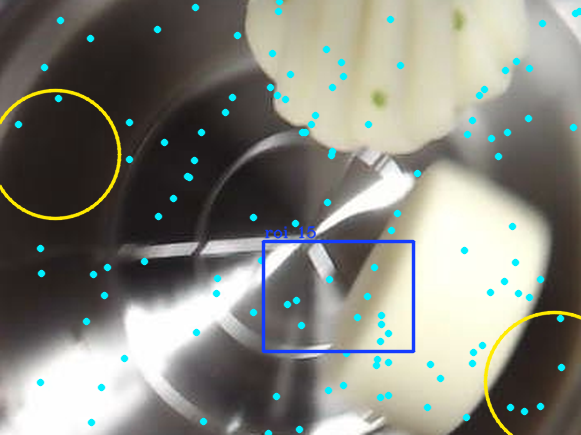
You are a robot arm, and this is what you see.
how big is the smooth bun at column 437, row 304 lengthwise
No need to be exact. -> 60 mm
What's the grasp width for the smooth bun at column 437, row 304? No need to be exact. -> 42 mm
